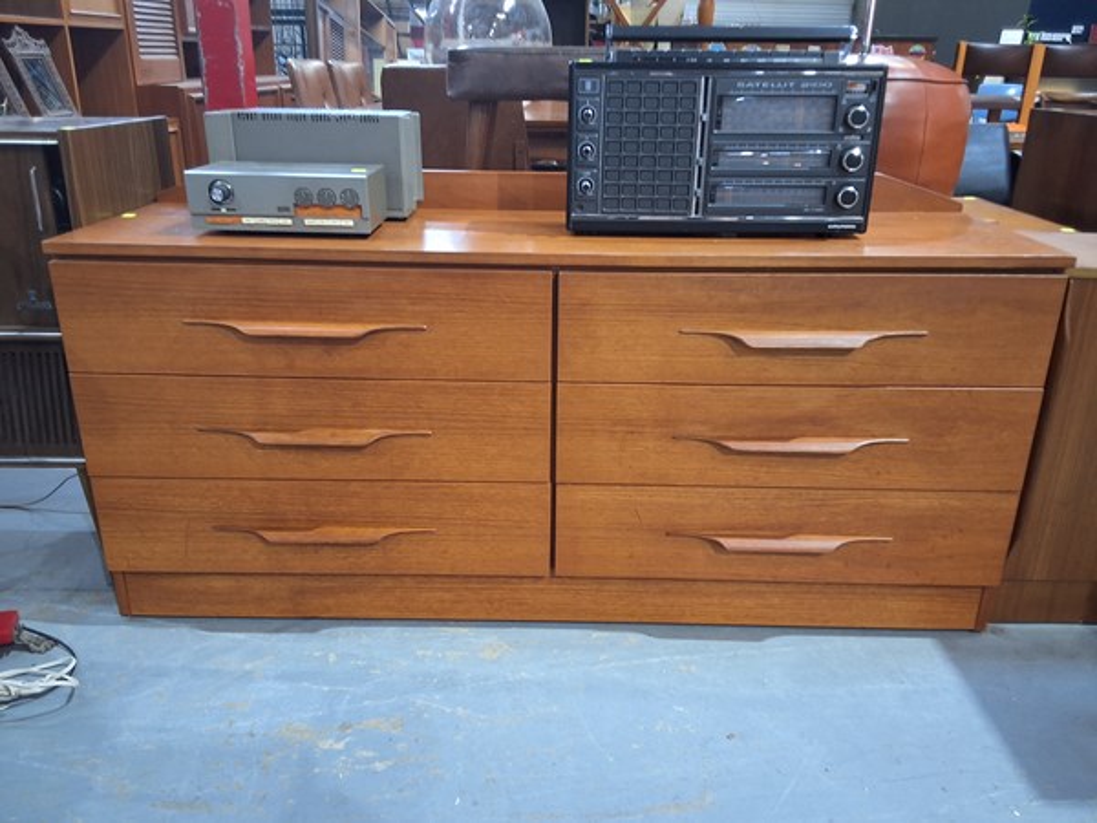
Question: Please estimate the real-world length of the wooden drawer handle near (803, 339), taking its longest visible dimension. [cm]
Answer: ~36.0 cm

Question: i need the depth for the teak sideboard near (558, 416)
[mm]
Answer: ~1761 mm

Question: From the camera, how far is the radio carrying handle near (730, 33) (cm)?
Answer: ~179.5 cm

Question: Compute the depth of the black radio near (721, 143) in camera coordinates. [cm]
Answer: ~173.3 cm

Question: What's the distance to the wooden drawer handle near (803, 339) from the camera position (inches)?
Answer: ~67.0 in

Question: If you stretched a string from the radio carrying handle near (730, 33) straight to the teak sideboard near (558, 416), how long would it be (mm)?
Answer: ~640 mm

